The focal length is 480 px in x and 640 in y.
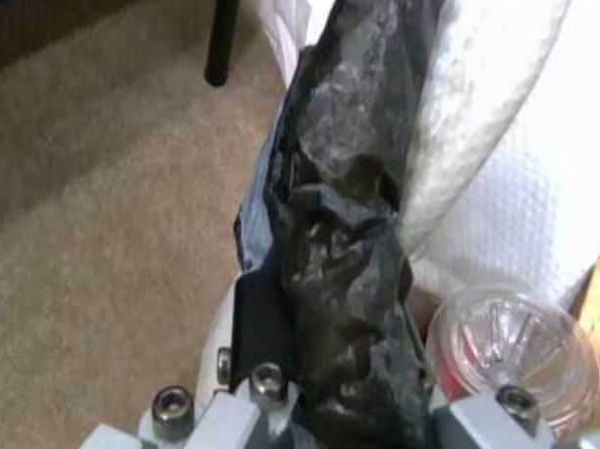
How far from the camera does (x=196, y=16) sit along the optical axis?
1.922ft

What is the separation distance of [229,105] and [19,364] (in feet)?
0.975

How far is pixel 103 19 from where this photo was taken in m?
0.535

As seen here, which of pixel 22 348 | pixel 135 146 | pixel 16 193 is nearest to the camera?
pixel 22 348

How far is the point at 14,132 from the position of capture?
0.444 meters

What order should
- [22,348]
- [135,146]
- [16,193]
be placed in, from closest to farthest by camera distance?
[22,348]
[16,193]
[135,146]

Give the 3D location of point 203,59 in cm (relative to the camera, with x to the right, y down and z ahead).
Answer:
(-11.3, -14.5, 56.2)

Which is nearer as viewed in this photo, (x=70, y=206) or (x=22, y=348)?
(x=22, y=348)

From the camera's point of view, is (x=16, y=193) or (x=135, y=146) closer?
(x=16, y=193)

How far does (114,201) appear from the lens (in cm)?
45.1

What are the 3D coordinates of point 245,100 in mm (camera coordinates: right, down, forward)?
(-64, -107, 557)

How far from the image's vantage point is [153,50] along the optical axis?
0.541 meters

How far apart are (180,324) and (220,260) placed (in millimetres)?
65

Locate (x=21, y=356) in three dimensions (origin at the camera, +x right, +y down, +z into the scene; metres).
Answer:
(-0.226, 0.080, 0.367)

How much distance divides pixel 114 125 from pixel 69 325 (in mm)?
169

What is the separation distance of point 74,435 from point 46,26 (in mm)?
334

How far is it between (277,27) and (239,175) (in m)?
0.136

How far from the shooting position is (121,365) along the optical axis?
0.391 m

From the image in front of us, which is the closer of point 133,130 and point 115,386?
point 115,386

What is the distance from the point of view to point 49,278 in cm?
40.0

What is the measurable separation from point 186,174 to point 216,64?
0.353 feet

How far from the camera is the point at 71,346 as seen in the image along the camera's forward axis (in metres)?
0.384

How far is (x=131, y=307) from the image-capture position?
1.361 ft
